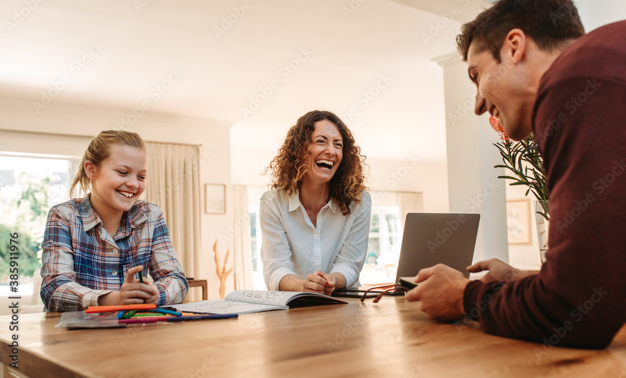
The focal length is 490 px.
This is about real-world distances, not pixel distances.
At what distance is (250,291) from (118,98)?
15.9 feet

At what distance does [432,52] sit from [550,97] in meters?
3.97

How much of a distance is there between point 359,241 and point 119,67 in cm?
359

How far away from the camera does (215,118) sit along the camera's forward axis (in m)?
6.77

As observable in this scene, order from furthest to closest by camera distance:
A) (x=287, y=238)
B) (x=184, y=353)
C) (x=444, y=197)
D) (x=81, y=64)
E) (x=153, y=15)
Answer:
(x=444, y=197) → (x=81, y=64) → (x=153, y=15) → (x=287, y=238) → (x=184, y=353)

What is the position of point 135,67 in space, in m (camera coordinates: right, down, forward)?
(-1.70, -1.16, 4.67)

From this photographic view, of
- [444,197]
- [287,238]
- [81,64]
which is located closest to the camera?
[287,238]

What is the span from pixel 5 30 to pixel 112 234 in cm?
308

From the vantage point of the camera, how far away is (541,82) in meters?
0.78

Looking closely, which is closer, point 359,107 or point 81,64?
point 81,64

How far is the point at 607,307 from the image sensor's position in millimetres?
665

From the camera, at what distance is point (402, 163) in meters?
11.0

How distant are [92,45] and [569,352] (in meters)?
4.35

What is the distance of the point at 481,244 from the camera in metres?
3.62

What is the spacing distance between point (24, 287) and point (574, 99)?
664 centimetres

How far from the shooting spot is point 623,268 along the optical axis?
664 mm

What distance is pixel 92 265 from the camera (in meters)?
1.58

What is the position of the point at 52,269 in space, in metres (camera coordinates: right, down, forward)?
(-0.77, 0.24, 1.45)

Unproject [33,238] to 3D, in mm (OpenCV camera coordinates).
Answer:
(-3397, 605, 5934)

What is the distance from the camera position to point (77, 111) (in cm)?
587

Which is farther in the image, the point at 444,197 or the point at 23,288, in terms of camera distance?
the point at 444,197

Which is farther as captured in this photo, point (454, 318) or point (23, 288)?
point (23, 288)

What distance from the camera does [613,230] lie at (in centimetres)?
66
